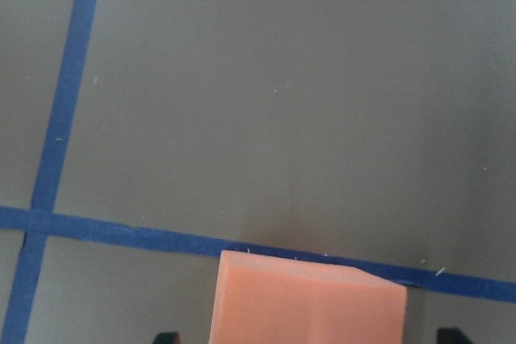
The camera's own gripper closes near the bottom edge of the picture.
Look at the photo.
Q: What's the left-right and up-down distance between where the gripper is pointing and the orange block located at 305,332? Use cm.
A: left by 0.2 and up by 1.6
